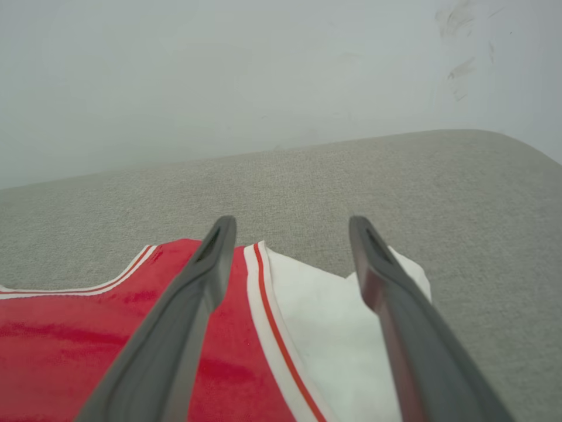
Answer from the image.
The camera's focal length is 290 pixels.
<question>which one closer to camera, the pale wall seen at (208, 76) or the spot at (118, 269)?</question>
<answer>The spot at (118, 269)</answer>
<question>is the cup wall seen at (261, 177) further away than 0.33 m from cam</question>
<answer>Not in the image</answer>
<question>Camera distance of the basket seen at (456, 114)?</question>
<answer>Not in the image</answer>
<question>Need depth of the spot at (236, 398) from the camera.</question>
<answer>Approx. 0.148 m</answer>
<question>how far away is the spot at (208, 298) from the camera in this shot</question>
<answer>Approx. 0.079 m</answer>
